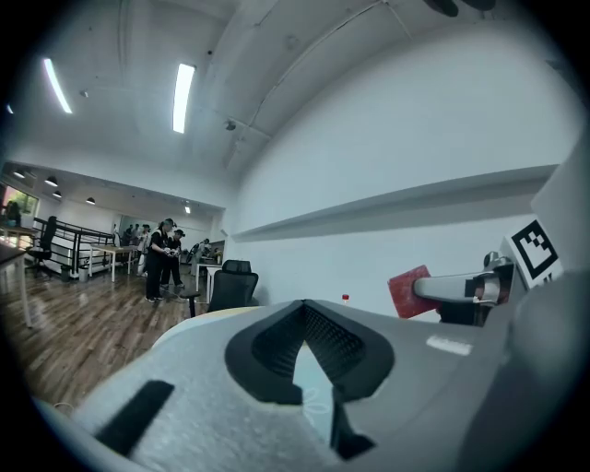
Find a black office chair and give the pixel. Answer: <230, 285>
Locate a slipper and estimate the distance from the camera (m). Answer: This photo doesn't show any slipper.
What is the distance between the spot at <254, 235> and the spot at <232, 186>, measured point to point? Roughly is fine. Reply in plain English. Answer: Straight-line distance, the spot at <254, 235> to the spot at <232, 186>: 1.8 metres.
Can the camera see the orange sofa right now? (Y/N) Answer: N
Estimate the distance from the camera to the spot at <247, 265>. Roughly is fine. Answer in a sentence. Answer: Judging by eye, the spot at <247, 265> is 1.6 metres from the camera.
